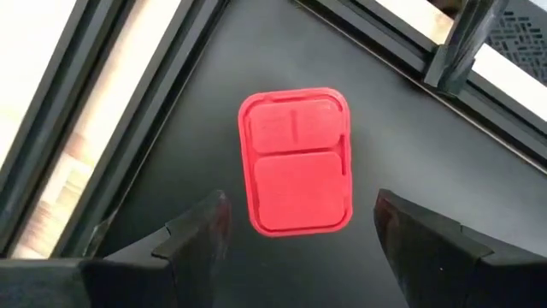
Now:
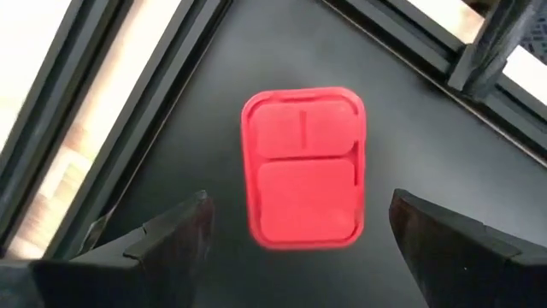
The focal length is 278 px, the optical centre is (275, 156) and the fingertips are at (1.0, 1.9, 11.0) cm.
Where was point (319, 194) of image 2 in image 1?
[310, 184]
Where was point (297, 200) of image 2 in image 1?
[291, 190]
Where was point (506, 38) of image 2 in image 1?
[472, 39]
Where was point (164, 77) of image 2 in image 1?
[164, 79]
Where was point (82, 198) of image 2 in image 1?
[85, 203]
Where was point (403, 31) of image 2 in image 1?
[382, 34]
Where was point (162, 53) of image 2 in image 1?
[163, 54]
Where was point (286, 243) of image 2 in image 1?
[283, 230]
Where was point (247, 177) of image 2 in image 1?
[245, 171]
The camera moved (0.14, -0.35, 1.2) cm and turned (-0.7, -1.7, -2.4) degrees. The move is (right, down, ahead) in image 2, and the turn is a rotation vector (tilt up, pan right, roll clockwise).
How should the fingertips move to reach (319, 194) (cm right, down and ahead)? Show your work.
Match in image 1: (310, 184)
Lens distortion: small, but the shift is too small to rely on once the turn is undone
Estimated depth: about 10.8 cm
Right of the camera = (x - centre x) * depth / focal length = (319 - 275) * 10.8 / 278 = 1.7 cm
Down from the camera = (y - centre y) * depth / focal length = (194 - 156) * 10.8 / 278 = 1.5 cm
From the fingertips = (right, down, depth) - fingertips = (1.7, 1.5, 10.8) - (1.0, 1.9, 11.0) = (0.7, -0.4, -0.2) cm
If I closed now, would that point be between the fingertips? yes
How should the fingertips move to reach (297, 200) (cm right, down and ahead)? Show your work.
Match in image 1: (291, 190)
Lens distortion: small
With the camera's turn undone = (291, 190) rotated by (0.7, 1.7, 2.4) degrees = (298, 187)
Shift in y = 187 - 200 = -13 px
Pixels from centre = 187 - 156 = 31 px
Depth = (focal length * move down - pixels from centre * move ahead) / shift = (278 * (-0.35) - 31 * 1.2) / (-13) = (-97.3 - 37.2) / (-13) = -134.5 / (-13) = 10.3 cm
Right of the camera = (x - centre x) * depth / focal length = (297 - 275) * 10.3 / 278 = 0.8 cm
Down from the camera = (y - centre y) * depth / focal length = (200 - 156) * 10.3 / 278 = 1.6 cm
From the fingertips = (right, down, depth) - fingertips = (0.8, 1.6, 10.3) - (1.0, 1.9, 11.0) = (-0.2, -0.3, -0.7) cm
If I closed now, would that point be between the fingertips? yes
